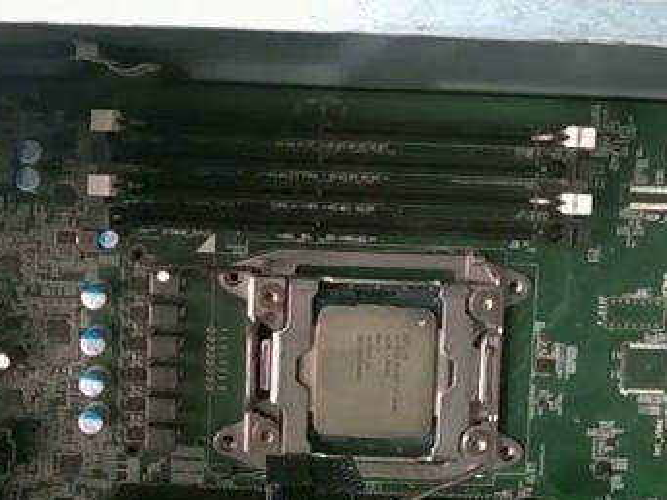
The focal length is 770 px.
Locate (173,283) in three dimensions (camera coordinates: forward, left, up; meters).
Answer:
(0.252, 0.053, -0.011)

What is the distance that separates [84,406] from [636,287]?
192 millimetres

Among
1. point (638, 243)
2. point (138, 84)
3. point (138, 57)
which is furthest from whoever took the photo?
point (638, 243)

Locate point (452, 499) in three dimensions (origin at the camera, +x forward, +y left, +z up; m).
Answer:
(0.272, -0.040, -0.084)

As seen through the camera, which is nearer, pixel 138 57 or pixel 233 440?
pixel 138 57

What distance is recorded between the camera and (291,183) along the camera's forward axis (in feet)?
0.841

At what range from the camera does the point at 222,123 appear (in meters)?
0.253

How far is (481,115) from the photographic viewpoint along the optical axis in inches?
10.20

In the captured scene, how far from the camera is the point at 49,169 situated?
0.250m

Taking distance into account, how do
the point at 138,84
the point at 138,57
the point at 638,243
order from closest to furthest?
1. the point at 138,57
2. the point at 138,84
3. the point at 638,243

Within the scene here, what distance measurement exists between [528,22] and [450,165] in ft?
0.497

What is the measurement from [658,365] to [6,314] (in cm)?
22.3

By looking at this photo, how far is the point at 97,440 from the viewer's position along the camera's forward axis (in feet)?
0.858

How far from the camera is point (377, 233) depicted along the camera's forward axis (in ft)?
0.852

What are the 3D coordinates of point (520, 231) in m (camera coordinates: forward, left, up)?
(0.261, -0.061, 0.007)

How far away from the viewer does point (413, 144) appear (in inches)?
10.14

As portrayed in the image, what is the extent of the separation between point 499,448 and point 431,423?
2.7cm

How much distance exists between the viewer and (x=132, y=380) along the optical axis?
259 millimetres

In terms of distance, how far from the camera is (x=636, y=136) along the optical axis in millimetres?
265

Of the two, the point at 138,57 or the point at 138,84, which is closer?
the point at 138,57

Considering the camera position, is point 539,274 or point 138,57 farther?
point 539,274

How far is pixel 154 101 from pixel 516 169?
0.403 ft

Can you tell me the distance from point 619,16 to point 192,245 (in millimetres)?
175
